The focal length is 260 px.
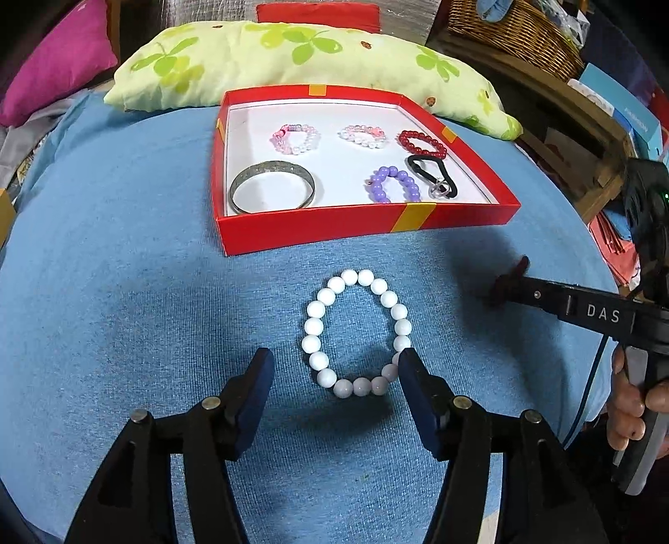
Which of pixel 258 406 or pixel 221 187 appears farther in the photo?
pixel 221 187

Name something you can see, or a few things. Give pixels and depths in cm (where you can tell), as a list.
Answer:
- green flowered pillow [292,55]
- red tray [317,228]: 14.9 cm
- metal bangle [272,188]
- wicker basket [514,33]
- white bead bracelet [356,334]
- purple bracelet [393,184]

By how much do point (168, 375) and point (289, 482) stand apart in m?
0.080

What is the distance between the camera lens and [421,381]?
0.087 metres

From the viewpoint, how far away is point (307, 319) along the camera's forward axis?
0.135 m

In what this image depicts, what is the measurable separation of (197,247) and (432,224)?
6.52 inches

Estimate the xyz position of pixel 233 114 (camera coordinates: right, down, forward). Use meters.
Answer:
(-0.124, -0.214, 0.247)

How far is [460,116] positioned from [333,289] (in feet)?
1.450

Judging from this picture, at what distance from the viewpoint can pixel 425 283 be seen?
15.9 cm

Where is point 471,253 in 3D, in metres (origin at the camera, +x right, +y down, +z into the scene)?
(0.110, -0.027, 0.183)

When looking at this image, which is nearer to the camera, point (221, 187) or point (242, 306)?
point (242, 306)

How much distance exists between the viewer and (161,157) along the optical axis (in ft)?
0.640

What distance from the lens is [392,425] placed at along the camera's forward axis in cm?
11.5

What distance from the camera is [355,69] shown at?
0.277 m

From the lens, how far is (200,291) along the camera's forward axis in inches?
5.21

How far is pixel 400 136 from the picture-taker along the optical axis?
25.0 cm

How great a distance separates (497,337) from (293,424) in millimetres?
140

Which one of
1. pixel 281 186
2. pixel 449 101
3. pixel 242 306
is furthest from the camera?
pixel 449 101
